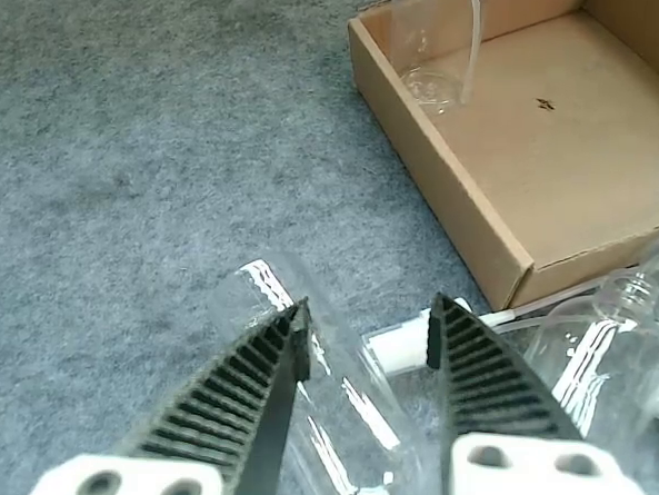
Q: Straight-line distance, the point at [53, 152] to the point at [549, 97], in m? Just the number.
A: 0.261
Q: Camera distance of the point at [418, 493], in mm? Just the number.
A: 175
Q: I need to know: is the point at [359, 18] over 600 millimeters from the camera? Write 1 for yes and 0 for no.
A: 0
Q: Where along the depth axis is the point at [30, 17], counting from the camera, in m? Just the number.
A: 0.327
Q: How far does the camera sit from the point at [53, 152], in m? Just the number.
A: 0.265
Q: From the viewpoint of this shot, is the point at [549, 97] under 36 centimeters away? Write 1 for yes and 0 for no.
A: 1
